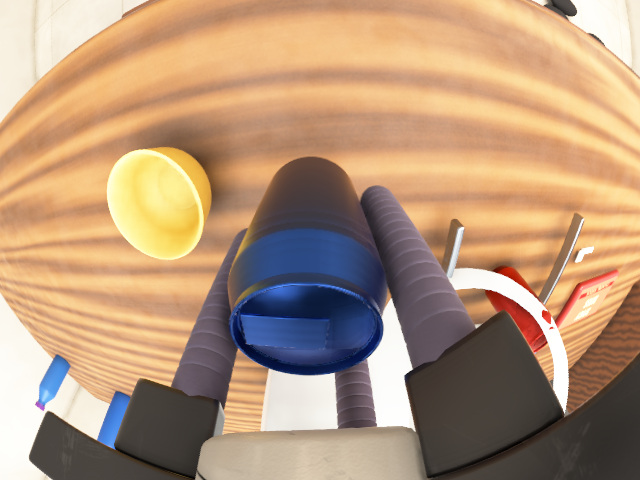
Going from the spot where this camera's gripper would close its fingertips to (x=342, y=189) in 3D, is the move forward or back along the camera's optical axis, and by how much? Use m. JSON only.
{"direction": "back", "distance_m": 0.039}

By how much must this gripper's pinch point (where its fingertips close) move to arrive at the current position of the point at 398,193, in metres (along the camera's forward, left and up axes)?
(0.073, -0.067, 0.044)

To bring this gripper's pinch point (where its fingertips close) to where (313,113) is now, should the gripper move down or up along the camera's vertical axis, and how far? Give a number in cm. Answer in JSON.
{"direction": "up", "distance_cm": 10.0}

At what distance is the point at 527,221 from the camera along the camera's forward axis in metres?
0.230

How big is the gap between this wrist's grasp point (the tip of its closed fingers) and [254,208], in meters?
0.104

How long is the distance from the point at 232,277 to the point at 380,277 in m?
0.042

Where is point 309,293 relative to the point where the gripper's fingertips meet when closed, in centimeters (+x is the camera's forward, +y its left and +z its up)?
(-8.0, 0.4, -0.9)

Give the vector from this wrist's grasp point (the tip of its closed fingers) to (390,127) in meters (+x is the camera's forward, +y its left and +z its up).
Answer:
(0.043, -0.054, 0.093)

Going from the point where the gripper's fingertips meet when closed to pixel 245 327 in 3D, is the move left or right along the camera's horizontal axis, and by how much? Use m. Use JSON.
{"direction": "left", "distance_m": 0.023}

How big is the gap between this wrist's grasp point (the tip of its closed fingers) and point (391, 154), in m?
0.108

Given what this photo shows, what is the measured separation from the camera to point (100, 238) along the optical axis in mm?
233

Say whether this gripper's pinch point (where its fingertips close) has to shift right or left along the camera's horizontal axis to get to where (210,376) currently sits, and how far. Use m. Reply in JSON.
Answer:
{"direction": "left", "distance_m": 0.032}

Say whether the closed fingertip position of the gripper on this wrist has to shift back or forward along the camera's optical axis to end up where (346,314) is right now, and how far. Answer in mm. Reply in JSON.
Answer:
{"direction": "back", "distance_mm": 76}

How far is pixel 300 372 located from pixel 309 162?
0.313 ft

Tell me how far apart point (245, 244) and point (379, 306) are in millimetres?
42

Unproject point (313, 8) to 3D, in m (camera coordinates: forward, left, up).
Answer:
(0.133, 0.005, 0.170)

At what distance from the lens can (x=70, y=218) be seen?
21.5cm

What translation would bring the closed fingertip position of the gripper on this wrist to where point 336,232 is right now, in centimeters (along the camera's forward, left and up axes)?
(-7.3, -0.3, 0.5)

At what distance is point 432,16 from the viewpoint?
5.16 inches

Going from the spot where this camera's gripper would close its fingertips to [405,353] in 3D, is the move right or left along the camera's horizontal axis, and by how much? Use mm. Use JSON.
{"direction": "right", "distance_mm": 60}
